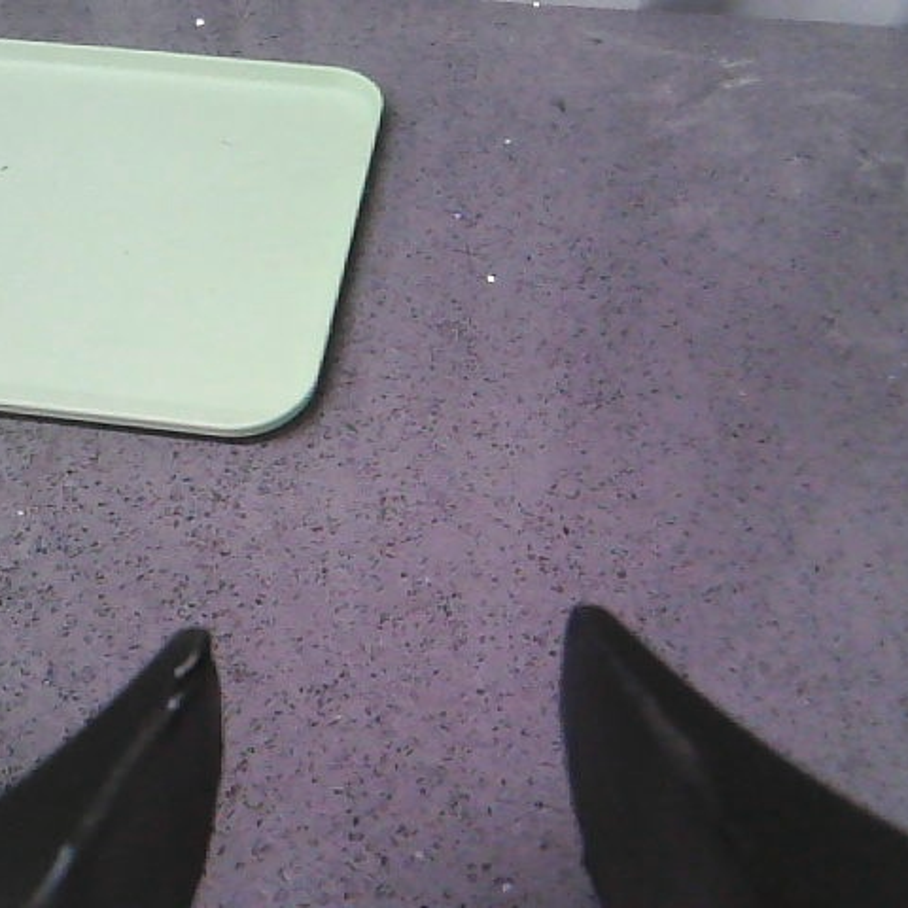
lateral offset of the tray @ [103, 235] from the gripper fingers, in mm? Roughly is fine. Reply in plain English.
Looks like 145 millimeters left.
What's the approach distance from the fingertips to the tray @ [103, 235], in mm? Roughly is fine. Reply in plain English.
375 millimeters or so.
